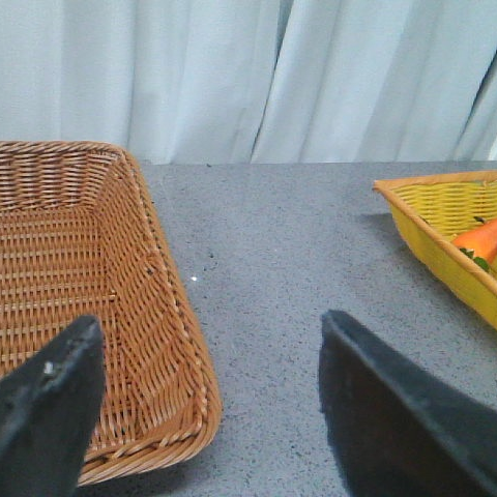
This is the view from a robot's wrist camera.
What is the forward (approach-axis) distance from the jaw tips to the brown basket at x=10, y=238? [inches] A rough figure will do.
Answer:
12 in in the pointing direction.
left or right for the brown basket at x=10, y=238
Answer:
My answer: left.
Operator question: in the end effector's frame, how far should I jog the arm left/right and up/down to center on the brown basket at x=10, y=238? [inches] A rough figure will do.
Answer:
Shift 7 in to the left and 4 in down.
